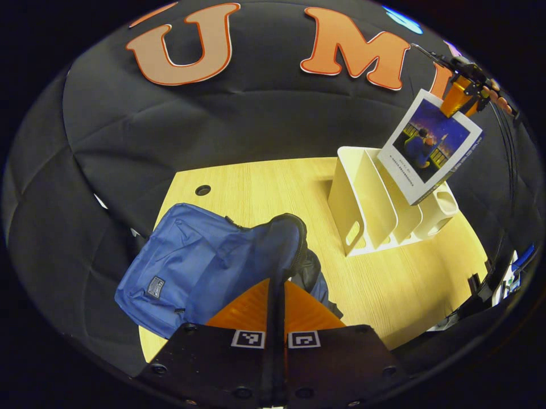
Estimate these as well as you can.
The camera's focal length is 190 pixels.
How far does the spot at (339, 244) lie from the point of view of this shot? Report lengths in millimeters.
453 millimeters
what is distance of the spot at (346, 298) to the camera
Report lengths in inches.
13.4 inches
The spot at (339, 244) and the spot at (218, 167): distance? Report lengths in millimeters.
560 millimeters
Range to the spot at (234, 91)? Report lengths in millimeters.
425 millimeters
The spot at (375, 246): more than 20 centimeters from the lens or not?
yep
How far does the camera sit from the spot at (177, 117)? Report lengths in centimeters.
46.7 centimeters
